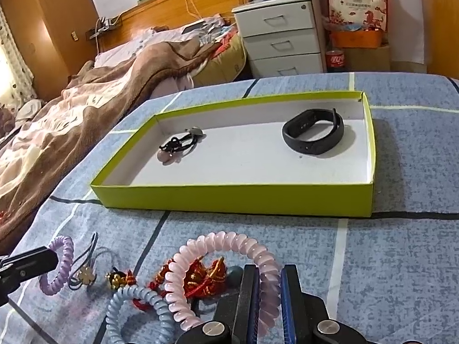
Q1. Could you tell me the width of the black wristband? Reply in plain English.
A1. A gripper closing on the black wristband needs an opening of about 2.3 inches.

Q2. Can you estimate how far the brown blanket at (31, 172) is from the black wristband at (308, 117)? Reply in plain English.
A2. The straight-line distance between the black wristband at (308, 117) and the brown blanket at (31, 172) is 29.0 inches.

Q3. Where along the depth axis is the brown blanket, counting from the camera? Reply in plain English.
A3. The camera is separated from the brown blanket by 21.8 inches.

